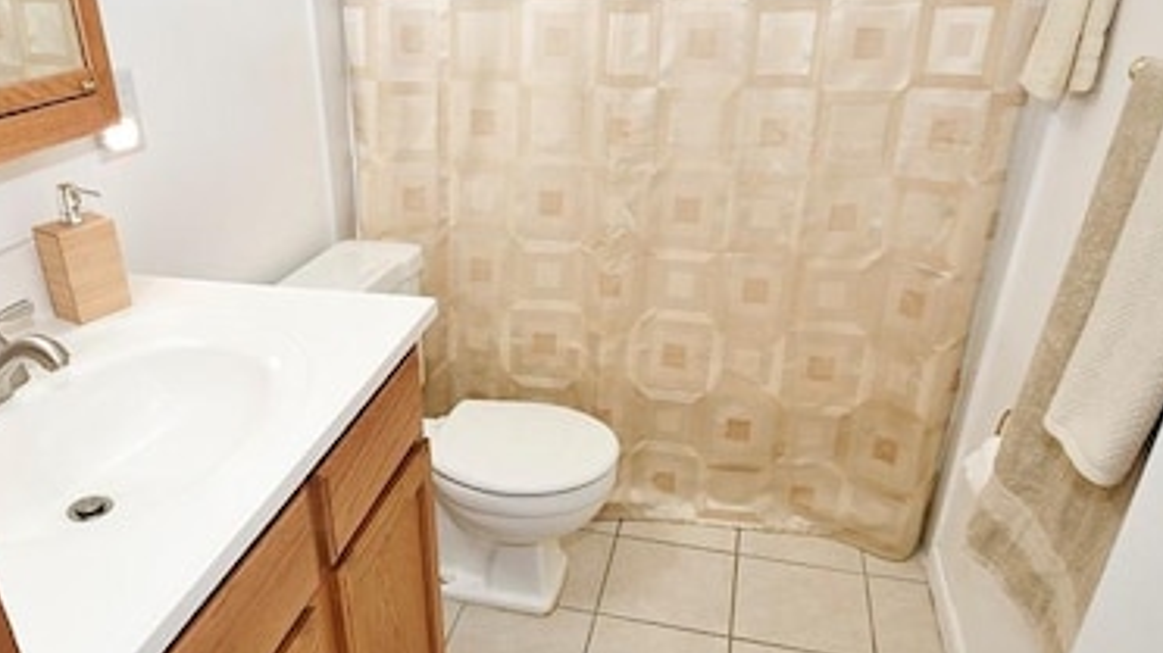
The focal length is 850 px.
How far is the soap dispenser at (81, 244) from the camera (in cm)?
119.0
